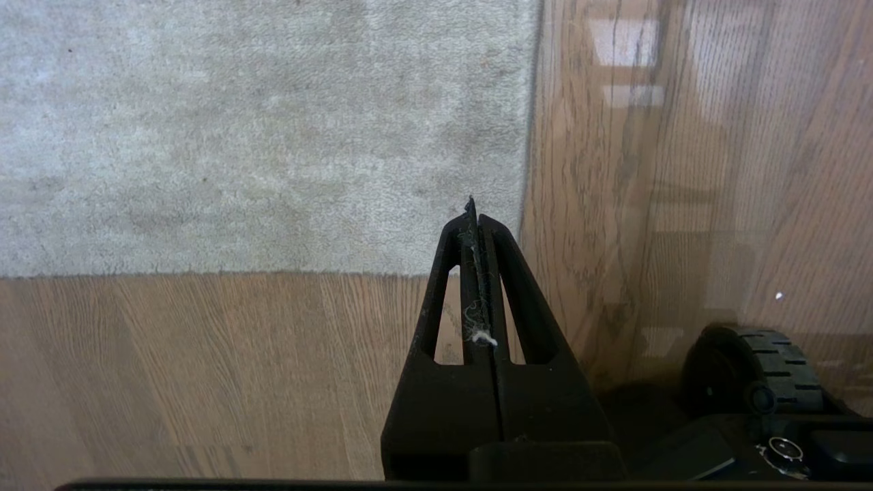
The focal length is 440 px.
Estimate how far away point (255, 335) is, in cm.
55.5
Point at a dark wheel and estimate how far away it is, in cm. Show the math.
Location: (744, 359)
Edge pixels: (682, 370), (812, 367)
Size in pixels = sqrt((812 - 682)**2 + (370 - 367)**2) = 130 px
Physical size ~ 13.6 cm
Depth = focal length * physical size / size in pixels = 440 * 13.6 / 130 = 46.0 cm
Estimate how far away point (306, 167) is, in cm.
45.3
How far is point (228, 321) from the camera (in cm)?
54.8
